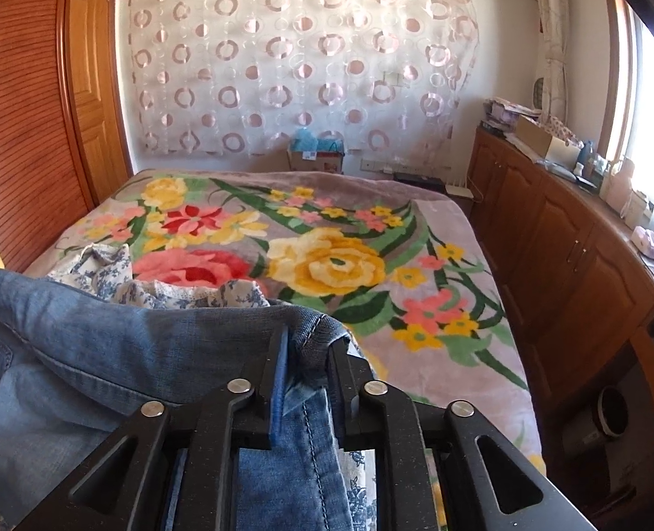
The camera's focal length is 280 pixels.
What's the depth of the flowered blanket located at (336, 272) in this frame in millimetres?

approx. 716 millimeters

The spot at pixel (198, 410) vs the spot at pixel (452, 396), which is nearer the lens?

the spot at pixel (198, 410)

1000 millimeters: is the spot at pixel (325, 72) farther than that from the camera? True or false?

true

